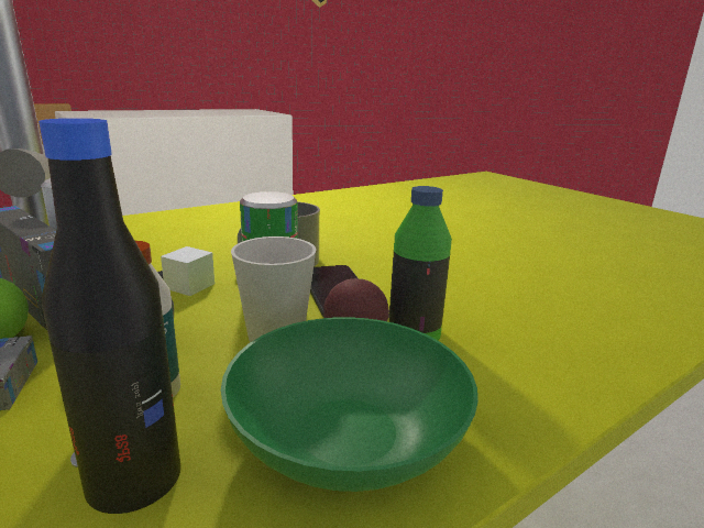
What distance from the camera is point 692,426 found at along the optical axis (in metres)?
1.79

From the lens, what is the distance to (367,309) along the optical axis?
18.12 inches

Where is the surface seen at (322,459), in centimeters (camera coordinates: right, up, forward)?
(-2.1, -13.8, 34.0)

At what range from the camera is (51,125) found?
0.749 feet

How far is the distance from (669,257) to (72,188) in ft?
2.78

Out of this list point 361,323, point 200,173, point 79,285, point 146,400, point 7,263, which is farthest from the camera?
point 200,173

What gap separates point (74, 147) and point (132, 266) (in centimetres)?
6.6

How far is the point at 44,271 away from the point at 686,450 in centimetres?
200.0

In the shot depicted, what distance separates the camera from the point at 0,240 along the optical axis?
0.54m

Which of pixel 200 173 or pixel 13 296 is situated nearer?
pixel 13 296

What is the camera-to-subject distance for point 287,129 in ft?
6.26

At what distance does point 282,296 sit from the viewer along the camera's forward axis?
451mm

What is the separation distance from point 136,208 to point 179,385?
4.660 feet

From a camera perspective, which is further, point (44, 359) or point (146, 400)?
point (44, 359)

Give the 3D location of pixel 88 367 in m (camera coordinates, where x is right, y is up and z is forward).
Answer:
(-0.142, -0.056, 0.259)

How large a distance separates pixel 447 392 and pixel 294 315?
6.59 inches

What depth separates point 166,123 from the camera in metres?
1.64

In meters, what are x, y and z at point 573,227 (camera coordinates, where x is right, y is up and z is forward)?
(0.426, 0.071, 0.927)

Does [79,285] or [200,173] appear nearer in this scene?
[79,285]

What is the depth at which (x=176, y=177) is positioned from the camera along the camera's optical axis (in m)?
1.72

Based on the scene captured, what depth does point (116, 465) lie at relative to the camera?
0.28 meters

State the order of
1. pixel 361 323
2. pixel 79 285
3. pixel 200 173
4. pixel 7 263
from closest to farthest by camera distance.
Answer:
pixel 79 285 → pixel 361 323 → pixel 7 263 → pixel 200 173

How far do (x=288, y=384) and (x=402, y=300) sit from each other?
14.6 centimetres
